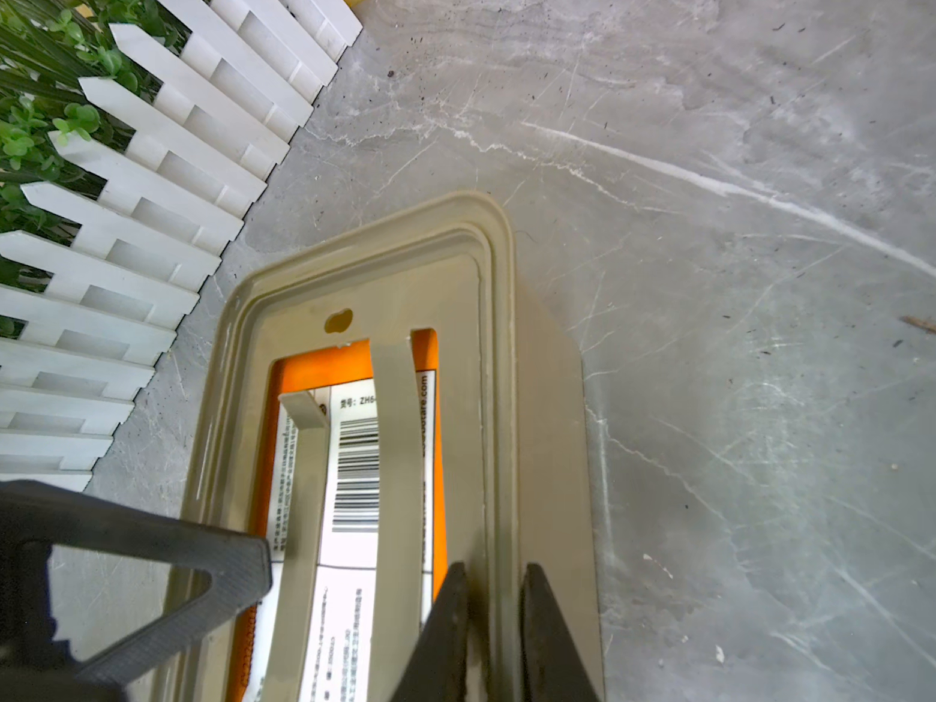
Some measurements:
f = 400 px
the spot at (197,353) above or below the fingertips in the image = above
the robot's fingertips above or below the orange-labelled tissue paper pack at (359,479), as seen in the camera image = below
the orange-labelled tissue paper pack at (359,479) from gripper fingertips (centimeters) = 5.8
